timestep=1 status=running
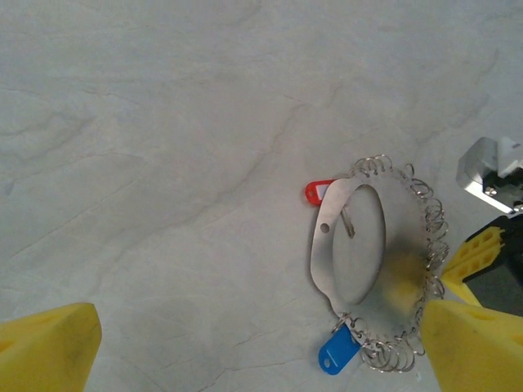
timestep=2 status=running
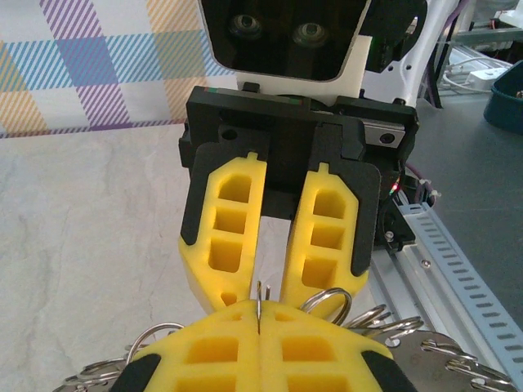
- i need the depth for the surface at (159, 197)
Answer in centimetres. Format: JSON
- {"answer_cm": 48.5}
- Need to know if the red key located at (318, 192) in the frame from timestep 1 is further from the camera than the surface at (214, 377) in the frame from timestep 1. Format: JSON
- {"answer": true}
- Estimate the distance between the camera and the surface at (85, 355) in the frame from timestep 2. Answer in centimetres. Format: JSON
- {"answer_cm": 31.1}
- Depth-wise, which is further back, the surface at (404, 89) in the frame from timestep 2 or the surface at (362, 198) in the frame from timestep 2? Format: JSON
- {"answer": "surface at (404, 89) in the frame from timestep 2"}
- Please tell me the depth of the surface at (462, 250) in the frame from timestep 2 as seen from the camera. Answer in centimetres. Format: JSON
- {"answer_cm": 39.0}
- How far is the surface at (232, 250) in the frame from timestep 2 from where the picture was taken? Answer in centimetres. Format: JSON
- {"answer_cm": 10.6}
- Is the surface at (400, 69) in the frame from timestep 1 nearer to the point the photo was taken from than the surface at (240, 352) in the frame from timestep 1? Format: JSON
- {"answer": false}
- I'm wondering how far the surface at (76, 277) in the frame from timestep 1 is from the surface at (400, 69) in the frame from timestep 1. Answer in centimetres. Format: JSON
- {"answer_cm": 40.7}
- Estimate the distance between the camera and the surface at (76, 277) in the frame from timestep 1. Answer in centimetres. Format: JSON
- {"answer_cm": 23.2}
